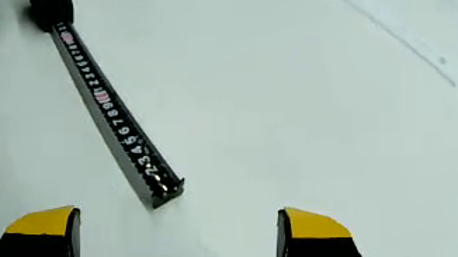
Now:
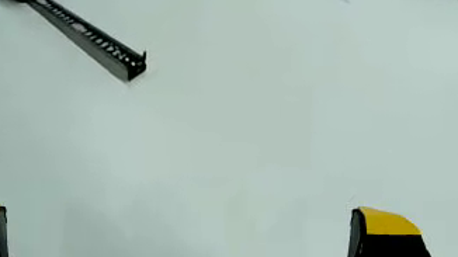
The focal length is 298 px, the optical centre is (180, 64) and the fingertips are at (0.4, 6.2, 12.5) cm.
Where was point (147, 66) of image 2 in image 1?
[183, 192]
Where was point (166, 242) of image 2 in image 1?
out of view
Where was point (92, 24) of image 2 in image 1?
[120, 97]
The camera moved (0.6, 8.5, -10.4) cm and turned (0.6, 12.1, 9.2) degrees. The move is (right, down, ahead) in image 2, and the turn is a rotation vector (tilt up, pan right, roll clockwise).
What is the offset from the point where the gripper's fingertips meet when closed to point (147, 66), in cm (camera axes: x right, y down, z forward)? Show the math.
In image 1: (183, 192)
Lens distortion: small
Corrected for the turn = (183, 192) rotated by (-0.6, -12.1, -9.2) degrees = (141, 200)
Shift in y = 200 - 66 = 134 px
Pixels from centre = 200 - 64 = 136 px
Depth = (focal length * move down - pixels from centre * move ahead) / shift = (298 * 8.5 - 136 * (-10.4)) / 134 = (2533 - (-1414.4)) / 134 = 3947.4 / 134 = 29.5 cm
Right of the camera = (x - centre x) * depth / focal length = (147 - 180) * 29.5 / 298 = -3.3 cm
Down from the camera = (y - centre y) * depth / focal length = (66 - 64) * 29.5 / 298 = 0.2 cm
Offset = (right, down, depth) - fingertips = (-3.3, 0.2, 29.5) - (0.4, 6.2, 12.5) = (-3.7, -6.0, 17.0) cm
Between the fingers? no
